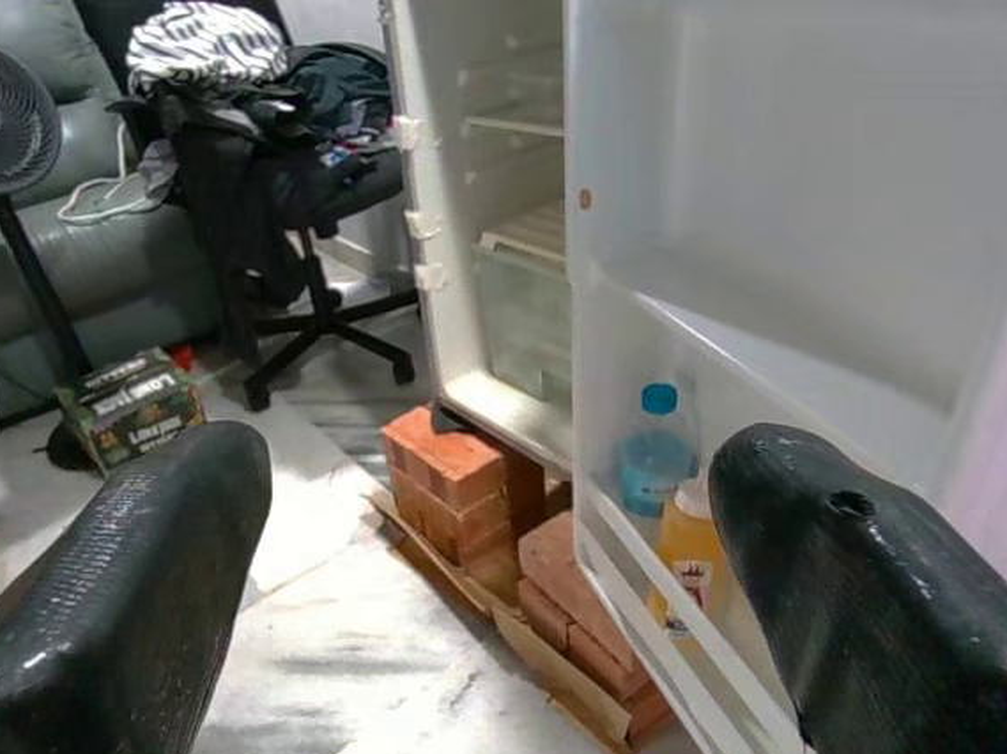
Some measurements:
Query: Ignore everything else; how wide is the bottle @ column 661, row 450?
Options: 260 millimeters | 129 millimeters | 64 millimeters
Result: 64 millimeters
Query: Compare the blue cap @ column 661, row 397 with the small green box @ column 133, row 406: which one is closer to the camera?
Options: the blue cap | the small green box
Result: the blue cap
